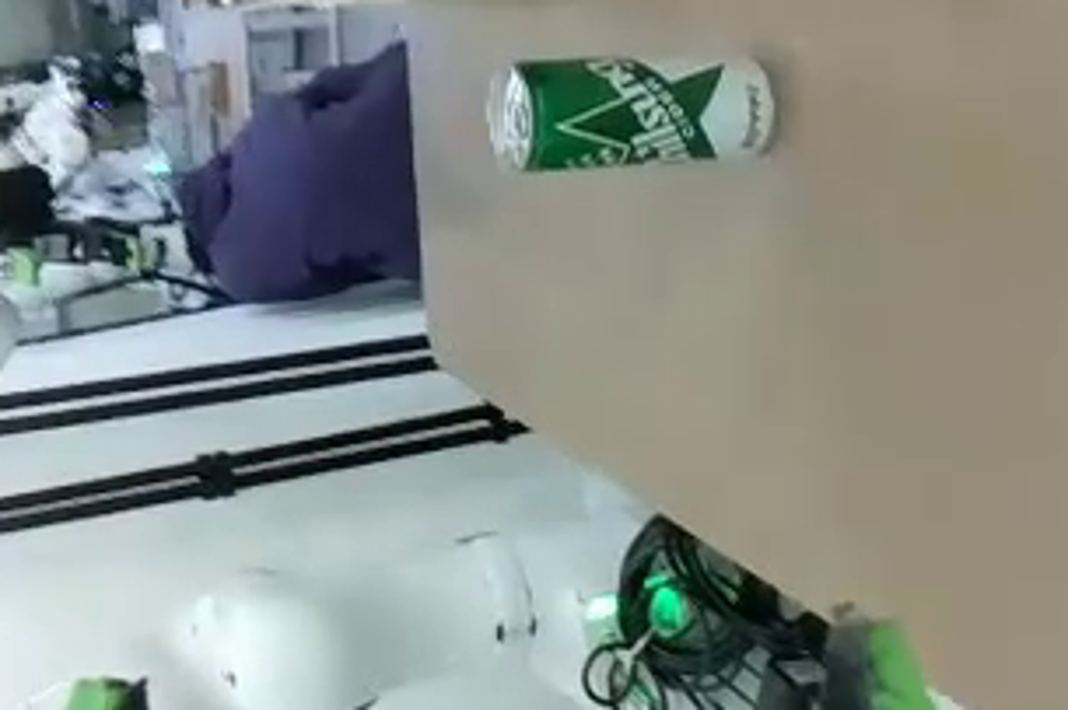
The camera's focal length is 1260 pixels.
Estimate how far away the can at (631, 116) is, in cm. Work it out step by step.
Real size: about 4.9 cm
Endpoints: (629, 59), (634, 164)
Apparent size = sqrt((634 - 629)^2 + (164 - 59)^2) = 105 px
Depth = focal length * real size / apparent size = 1260 * 4.9 / 105 = 58.8 cm
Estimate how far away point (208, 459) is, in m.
1.65
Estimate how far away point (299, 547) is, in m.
1.68
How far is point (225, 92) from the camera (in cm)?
307.3
